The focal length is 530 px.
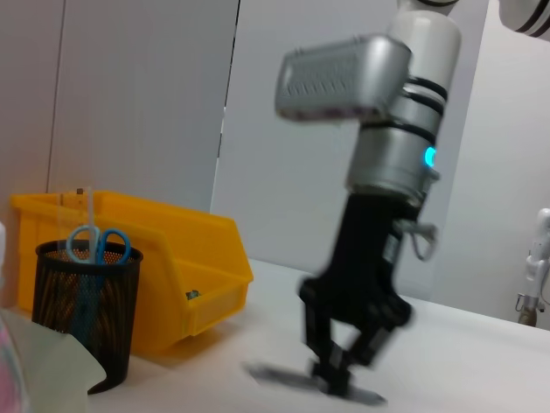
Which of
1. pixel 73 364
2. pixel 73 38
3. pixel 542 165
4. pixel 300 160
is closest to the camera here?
pixel 73 364

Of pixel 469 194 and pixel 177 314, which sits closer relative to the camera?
pixel 177 314

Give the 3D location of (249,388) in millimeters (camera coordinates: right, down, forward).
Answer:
(-22, 159, 465)

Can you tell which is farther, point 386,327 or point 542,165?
point 542,165

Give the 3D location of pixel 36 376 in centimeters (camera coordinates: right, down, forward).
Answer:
(-16.4, 11.7, 36.8)

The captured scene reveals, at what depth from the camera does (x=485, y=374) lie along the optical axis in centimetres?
58.0

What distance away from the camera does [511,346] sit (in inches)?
27.26

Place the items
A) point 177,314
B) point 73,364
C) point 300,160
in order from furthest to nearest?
point 300,160 → point 177,314 → point 73,364

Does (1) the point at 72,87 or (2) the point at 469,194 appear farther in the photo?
(2) the point at 469,194

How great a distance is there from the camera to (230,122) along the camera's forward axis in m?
0.931

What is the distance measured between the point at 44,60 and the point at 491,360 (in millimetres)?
592

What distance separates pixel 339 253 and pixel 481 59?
2200 millimetres

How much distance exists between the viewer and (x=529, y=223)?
2316 millimetres

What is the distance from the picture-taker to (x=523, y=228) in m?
2.325

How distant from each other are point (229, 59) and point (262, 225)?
0.291 meters

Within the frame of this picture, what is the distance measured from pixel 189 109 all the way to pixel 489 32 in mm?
1911

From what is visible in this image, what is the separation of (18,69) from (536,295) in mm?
2183

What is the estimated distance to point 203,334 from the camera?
0.569 metres

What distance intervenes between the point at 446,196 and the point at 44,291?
2.065ft

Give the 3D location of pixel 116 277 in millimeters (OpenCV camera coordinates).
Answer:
(-122, 55, 411)

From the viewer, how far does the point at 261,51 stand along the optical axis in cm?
90.2

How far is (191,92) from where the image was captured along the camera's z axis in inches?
32.33

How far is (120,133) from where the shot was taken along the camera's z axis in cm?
68.0
